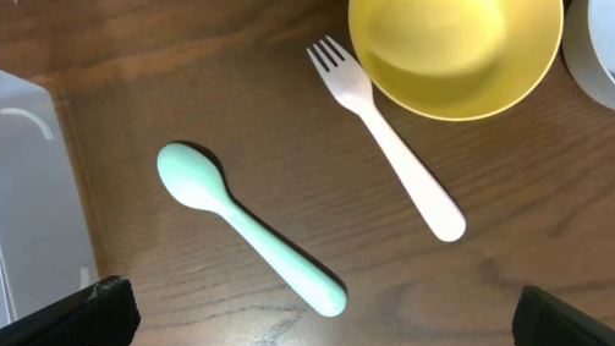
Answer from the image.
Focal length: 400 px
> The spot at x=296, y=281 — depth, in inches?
Around 10.3 in
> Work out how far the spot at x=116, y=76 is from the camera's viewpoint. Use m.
Around 0.270 m
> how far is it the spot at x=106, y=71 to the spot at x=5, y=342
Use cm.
Around 24.2 cm
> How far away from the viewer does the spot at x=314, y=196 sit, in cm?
Around 26.5 cm
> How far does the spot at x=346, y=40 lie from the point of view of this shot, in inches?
Around 10.4 in
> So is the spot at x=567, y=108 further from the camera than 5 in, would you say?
Yes
